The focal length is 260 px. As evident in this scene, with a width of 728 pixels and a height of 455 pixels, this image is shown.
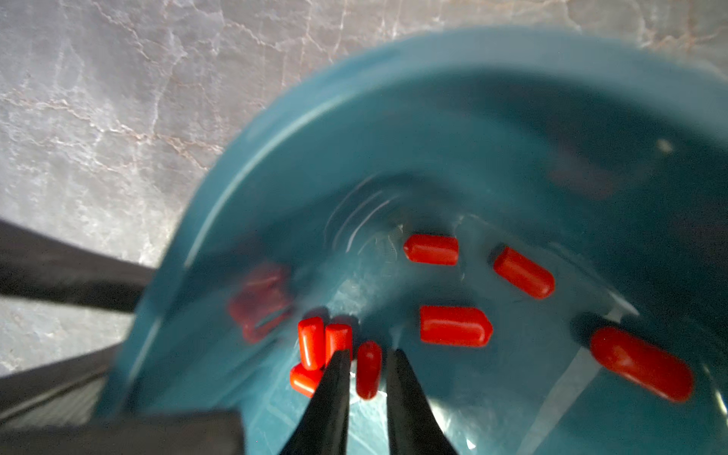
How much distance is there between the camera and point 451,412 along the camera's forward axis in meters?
0.099

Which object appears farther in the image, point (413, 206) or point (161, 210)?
point (161, 210)

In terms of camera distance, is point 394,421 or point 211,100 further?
point 211,100

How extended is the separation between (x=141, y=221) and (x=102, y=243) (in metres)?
0.030

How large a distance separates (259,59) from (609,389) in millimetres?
177

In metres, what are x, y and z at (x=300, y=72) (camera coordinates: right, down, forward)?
(-0.026, -0.058, 0.105)

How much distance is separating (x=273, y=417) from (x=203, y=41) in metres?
0.161

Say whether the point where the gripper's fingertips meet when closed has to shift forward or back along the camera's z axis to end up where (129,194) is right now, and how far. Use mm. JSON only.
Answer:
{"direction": "forward", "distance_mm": 33}

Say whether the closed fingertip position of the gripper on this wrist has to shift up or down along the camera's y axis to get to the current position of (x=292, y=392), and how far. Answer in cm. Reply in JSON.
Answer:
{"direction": "down", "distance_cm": 1.8}

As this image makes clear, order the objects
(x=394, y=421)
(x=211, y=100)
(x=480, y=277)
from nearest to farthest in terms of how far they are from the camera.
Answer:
(x=394, y=421)
(x=480, y=277)
(x=211, y=100)

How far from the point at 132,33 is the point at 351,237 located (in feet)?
0.469

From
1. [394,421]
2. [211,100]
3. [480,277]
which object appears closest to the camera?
[394,421]

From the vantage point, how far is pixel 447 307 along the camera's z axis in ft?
0.309

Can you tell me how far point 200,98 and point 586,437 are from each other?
19.9 cm

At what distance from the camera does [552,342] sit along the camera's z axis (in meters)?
0.091

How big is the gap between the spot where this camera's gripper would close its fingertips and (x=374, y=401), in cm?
1.9

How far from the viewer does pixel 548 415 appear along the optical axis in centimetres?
9.3

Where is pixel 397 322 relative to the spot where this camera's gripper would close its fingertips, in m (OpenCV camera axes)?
(0.012, -0.014, 0.005)

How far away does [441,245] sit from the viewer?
91 mm

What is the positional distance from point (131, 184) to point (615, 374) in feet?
0.713

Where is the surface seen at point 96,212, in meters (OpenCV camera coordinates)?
(-0.141, -0.005, 0.134)

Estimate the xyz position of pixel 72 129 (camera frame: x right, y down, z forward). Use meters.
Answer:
(-0.155, -0.046, 0.135)

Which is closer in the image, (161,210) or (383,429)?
(383,429)

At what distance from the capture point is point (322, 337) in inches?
4.01

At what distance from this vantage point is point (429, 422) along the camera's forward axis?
0.198 feet

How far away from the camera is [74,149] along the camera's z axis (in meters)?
0.136

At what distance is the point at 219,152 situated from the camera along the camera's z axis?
0.115 meters
